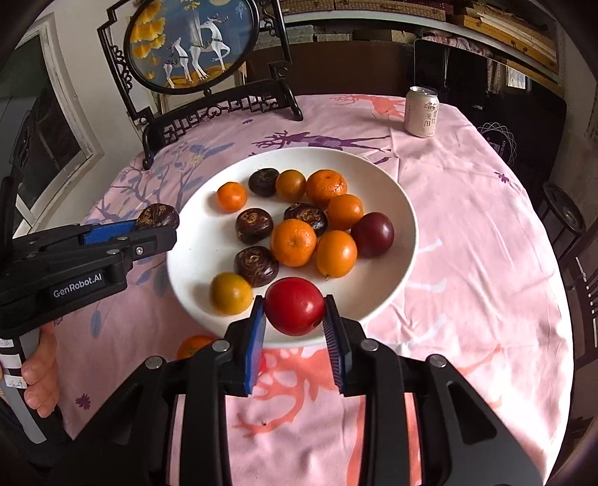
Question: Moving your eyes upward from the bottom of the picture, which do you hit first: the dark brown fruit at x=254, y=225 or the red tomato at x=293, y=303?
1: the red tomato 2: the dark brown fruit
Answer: 1

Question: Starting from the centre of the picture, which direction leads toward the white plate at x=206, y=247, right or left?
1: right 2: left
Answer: 2

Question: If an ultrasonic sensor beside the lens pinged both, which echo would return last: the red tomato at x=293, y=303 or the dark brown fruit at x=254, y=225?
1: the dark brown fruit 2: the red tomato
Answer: 1

